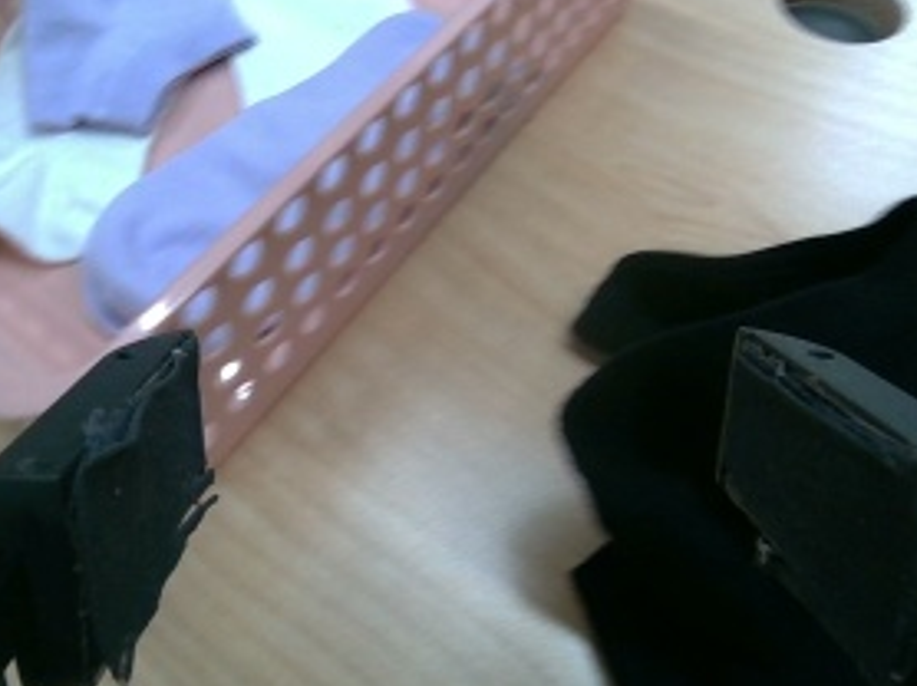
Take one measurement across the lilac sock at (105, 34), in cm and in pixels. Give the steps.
Physical size ≈ 8.4 cm
Edge pixels: (24, 34), (249, 34)
Size in pixels = 249 − 24 = 225 px
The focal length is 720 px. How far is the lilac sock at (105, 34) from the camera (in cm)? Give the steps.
Depth = focal length × physical size ÷ size in pixels = 720 × 8.4 ÷ 225 = 26.9 cm
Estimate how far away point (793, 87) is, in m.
0.276
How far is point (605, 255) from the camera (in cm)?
23.9
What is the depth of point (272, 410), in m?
0.215
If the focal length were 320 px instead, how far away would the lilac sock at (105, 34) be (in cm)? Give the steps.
Depth = focal length × physical size ÷ size in pixels = 320 × 8.4 ÷ 225 = 11.9 cm
